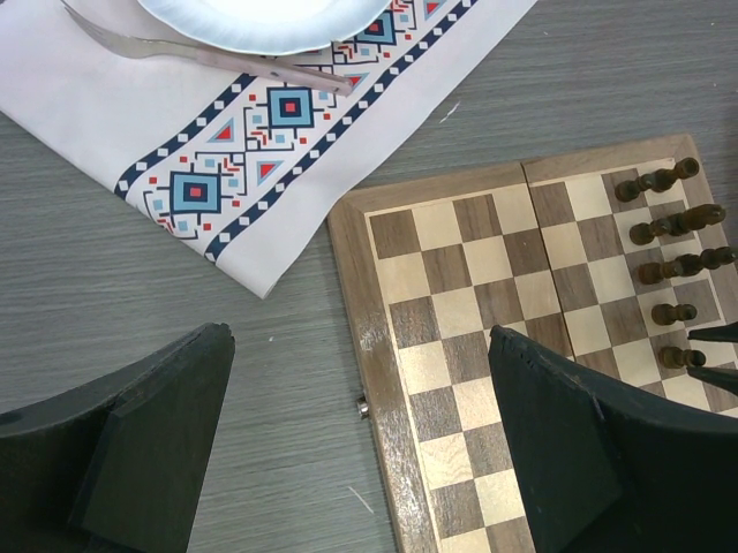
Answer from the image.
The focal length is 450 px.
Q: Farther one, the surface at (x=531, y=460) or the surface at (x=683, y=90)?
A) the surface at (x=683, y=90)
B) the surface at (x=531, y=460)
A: A) the surface at (x=683, y=90)
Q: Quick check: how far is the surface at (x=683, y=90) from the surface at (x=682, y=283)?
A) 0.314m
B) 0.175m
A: B) 0.175m
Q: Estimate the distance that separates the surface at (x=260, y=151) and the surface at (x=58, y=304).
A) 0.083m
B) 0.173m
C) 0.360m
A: B) 0.173m
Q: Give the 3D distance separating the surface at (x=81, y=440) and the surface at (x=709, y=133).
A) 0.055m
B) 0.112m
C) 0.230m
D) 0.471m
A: D) 0.471m
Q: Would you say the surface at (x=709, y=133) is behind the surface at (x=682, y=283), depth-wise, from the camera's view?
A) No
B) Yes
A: B) Yes
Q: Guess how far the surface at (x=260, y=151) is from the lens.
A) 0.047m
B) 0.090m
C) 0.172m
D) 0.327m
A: D) 0.327m
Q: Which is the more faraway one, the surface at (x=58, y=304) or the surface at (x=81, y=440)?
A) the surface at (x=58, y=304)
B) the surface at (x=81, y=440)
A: A) the surface at (x=58, y=304)
